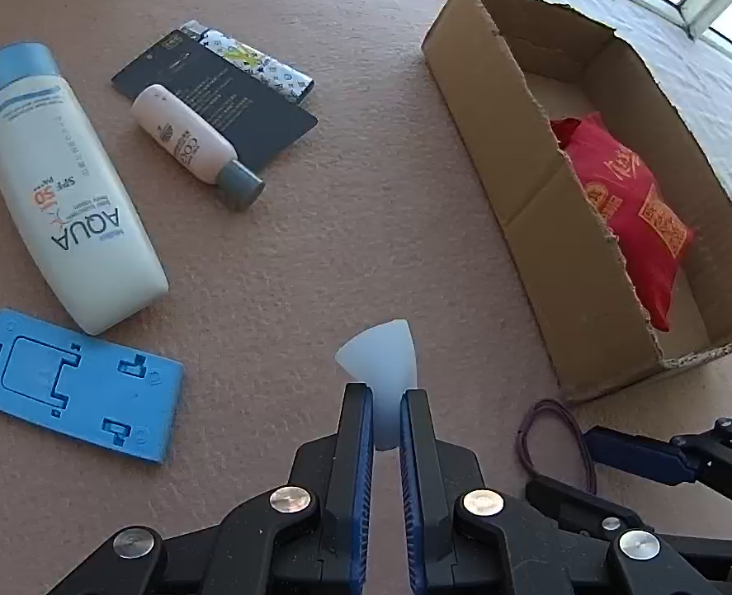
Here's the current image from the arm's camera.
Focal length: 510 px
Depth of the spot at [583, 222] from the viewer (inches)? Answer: 8.1 in
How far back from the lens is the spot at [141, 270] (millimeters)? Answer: 166 mm
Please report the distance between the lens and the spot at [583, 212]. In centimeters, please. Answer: 20.7 cm
